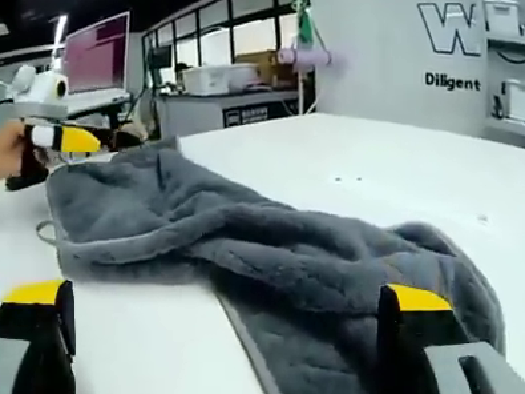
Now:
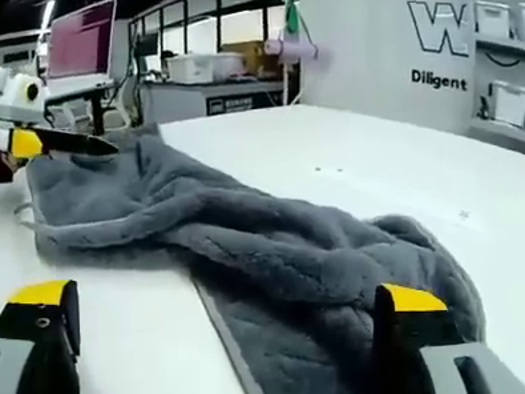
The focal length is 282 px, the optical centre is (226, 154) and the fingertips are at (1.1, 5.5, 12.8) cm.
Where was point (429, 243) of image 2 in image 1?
[450, 249]
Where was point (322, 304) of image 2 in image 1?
[345, 314]
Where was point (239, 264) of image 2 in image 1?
[263, 277]
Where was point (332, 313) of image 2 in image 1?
[355, 323]
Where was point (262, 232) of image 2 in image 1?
[285, 245]
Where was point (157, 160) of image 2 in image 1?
[177, 174]
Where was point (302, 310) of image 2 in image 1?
[325, 321]
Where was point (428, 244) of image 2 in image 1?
[448, 250]
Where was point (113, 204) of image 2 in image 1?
[135, 219]
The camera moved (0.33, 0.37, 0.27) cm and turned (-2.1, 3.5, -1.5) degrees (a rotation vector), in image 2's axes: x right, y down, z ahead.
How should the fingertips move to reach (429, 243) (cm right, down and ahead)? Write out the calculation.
Match in image 1: (450, 249)
Lens distortion: too large to triangulate
Estimated depth ≈ 19.7 cm
Right of the camera ≈ 18.4 cm
Down from the camera ≈ 8.1 cm
From the fingertips = (right, down, depth) - fingertips = (18.4, 8.1, 19.7) - (1.1, 5.5, 12.8) = (17.3, 2.6, 6.9) cm
Is that point where the fingertips would close? no
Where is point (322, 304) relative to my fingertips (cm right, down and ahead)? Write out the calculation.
Match in image 1: (345, 314)
Lens distortion: too large to triangulate
Estimated depth ≈ 14.0 cm
Right of the camera ≈ 5.5 cm
Down from the camera ≈ 8.7 cm
From the fingertips = (right, down, depth) - fingertips = (5.5, 8.7, 14.0) - (1.1, 5.5, 12.8) = (4.4, 3.2, 1.2) cm
Is that point where the fingertips would close? no
